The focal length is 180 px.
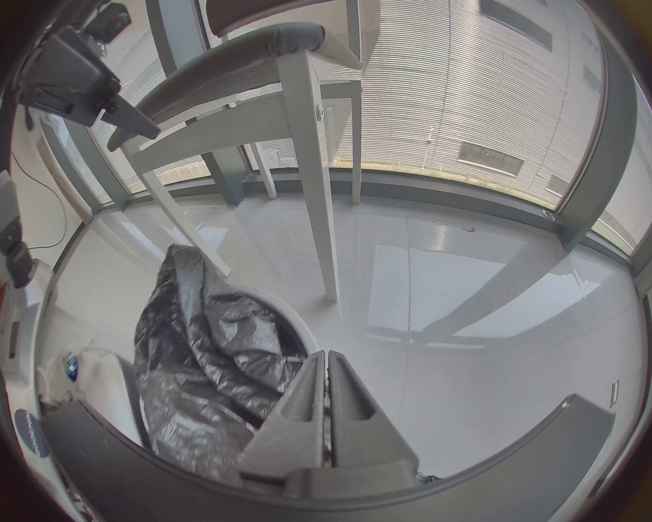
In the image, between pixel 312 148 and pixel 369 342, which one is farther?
pixel 369 342

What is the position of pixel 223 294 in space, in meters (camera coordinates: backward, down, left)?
(-0.160, 0.033, 0.102)

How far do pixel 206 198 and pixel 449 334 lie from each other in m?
1.09

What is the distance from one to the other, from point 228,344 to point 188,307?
0.185ft

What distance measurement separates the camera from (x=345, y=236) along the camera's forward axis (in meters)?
0.52

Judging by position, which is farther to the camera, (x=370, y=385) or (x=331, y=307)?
(x=331, y=307)

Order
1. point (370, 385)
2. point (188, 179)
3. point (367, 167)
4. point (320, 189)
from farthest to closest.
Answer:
point (188, 179) → point (367, 167) → point (370, 385) → point (320, 189)

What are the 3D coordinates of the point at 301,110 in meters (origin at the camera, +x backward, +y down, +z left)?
(-0.117, -0.121, 0.020)

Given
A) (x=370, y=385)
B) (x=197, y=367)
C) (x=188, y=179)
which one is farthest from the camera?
(x=188, y=179)

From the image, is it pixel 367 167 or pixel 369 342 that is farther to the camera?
pixel 367 167

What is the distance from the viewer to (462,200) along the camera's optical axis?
0.52 metres

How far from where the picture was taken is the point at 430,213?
1.783 feet

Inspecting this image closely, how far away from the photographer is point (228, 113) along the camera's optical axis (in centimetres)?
12.5

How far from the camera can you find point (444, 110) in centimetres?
38.3

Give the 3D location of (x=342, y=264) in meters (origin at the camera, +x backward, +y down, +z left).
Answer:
(-0.465, 0.010, -0.044)

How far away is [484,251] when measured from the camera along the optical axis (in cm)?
43.1

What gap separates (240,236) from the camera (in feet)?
1.88

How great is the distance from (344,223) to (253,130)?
0.43 metres

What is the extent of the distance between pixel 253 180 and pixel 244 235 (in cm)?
27.2

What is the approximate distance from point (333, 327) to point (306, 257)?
0.21 m

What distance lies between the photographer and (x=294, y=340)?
15.6 centimetres

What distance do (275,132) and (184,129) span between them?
0.12 meters

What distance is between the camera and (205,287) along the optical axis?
0.16 metres
